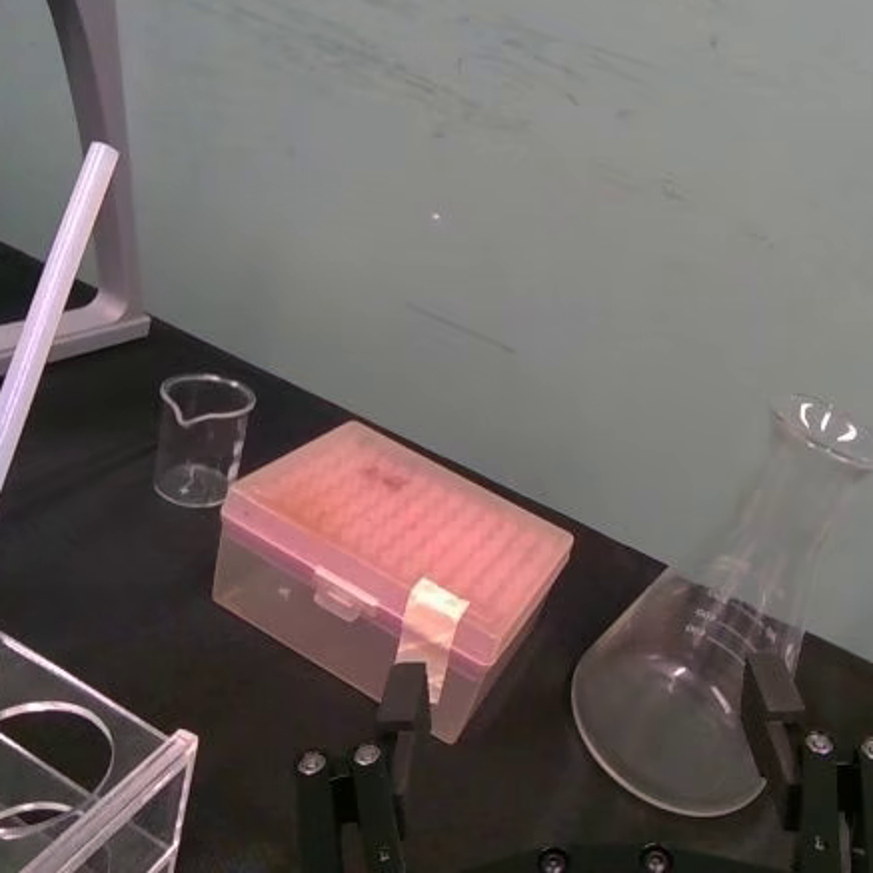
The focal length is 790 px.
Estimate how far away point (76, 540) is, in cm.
31.6
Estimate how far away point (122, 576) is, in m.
0.307
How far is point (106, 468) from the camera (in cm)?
35.8
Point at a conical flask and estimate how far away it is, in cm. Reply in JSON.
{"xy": [724, 664], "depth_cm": 27.0}
